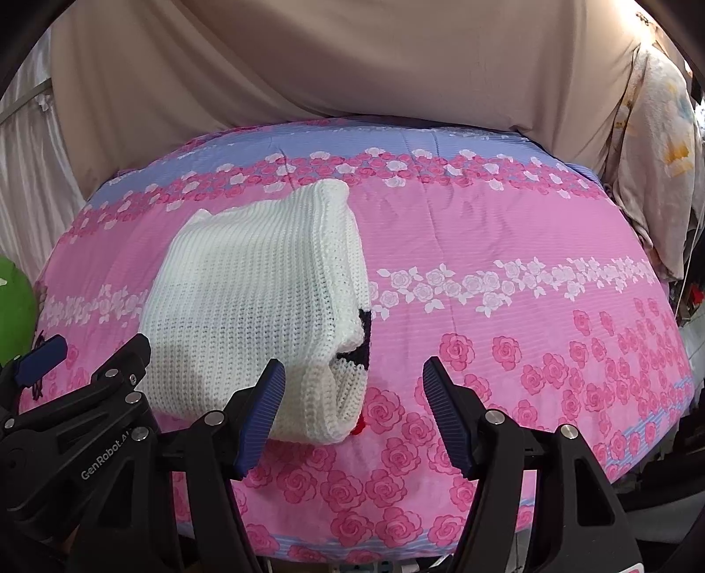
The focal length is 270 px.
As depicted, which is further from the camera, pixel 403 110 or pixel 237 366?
pixel 403 110

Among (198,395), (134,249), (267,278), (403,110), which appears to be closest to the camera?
(198,395)

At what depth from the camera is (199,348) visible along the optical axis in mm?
184

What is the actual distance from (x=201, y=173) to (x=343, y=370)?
50.9cm

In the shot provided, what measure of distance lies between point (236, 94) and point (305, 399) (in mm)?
722

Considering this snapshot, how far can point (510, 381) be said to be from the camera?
0.750 ft

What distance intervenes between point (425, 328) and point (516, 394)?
0.12 m

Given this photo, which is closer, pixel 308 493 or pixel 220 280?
pixel 308 493

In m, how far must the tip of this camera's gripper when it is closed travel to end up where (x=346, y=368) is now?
0.07

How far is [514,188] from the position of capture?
420 mm

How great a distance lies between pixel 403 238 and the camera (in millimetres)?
335

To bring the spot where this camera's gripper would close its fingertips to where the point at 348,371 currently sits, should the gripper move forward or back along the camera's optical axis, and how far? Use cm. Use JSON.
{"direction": "forward", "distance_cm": 6.3}

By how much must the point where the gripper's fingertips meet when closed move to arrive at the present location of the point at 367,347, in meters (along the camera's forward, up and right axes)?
(0.078, -0.002, 0.009)

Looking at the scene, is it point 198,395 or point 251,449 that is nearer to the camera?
point 251,449

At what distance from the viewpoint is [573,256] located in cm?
32.5

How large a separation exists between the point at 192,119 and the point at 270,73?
0.27 metres

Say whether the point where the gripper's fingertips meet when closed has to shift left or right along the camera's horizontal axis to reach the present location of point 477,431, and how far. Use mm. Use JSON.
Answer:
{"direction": "right", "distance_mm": 37}

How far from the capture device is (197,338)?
18.7cm

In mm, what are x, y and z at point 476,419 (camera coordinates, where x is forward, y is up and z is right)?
(74, -39, 39)

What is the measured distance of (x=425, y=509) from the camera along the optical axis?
0.543 ft

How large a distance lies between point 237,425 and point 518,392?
0.25 m

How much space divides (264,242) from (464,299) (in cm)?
21.4

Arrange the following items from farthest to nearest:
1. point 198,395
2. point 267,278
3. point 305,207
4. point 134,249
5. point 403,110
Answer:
point 403,110, point 134,249, point 305,207, point 267,278, point 198,395

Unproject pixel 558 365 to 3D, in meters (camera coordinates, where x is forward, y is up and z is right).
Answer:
(0.233, -0.075, 0.226)

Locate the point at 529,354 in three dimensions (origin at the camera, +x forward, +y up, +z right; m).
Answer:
(0.244, -0.061, 0.188)

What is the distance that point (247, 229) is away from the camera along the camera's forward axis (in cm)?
25.7

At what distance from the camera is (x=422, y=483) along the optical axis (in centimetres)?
18.0
